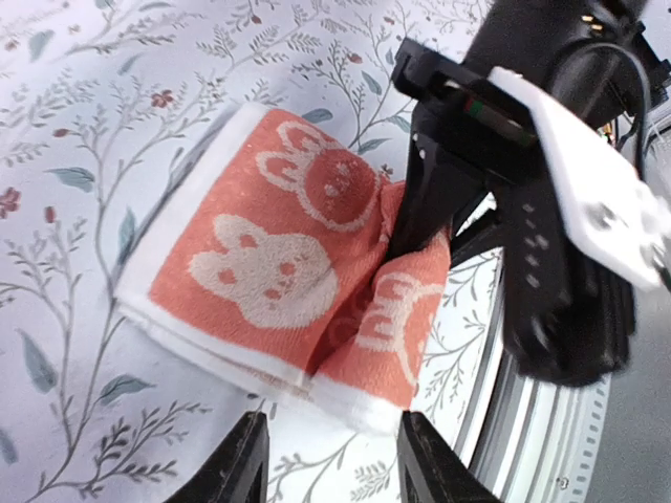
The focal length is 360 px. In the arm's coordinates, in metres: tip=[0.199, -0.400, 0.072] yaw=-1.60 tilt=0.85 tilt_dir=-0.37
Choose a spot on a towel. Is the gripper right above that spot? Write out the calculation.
Towel: pixel (257, 277)
Spot straight below the gripper: (282, 405)
Gap right in the picture ≈ -0.016 m
Gap up in the picture ≈ 0.057 m
Picture right, in the arm's axes = (cos(yaw), sin(yaw)) = (cos(-1.60), sin(-1.60)) = (-0.029, -1.000)
Picture up, in the arm's axes = (-sin(yaw), cos(yaw)) = (1.000, -0.029)
Move = gap right · picture right + gap up · picture up = -0.016 · (-0.029, -1.000) + 0.057 · (1.000, -0.029) = (0.057, 0.014) m
New position = tip + move = (0.199, -0.400) + (0.057, 0.014) = (0.256, -0.386) m
Distance to move = √(0.057² + 0.014²) = 0.059 m
Lined up (within 0.02 m)? 0.059 ≥ 0.02, so no
